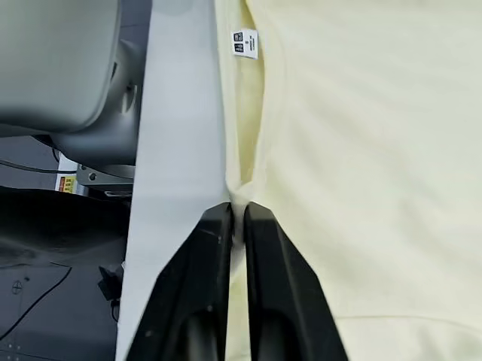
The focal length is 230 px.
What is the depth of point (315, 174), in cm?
13.8
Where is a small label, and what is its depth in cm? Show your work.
Pixel: (245, 43)
Endpoints: (244, 29), (244, 56)
Size in the image = 56 - 29 = 27 px
Real size ≈ 1.9 cm
Distance = focal length × real size / size in the image = 230 × 1.9 / 27 = 16.2 cm
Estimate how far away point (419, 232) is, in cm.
12.9
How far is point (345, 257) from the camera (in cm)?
12.8
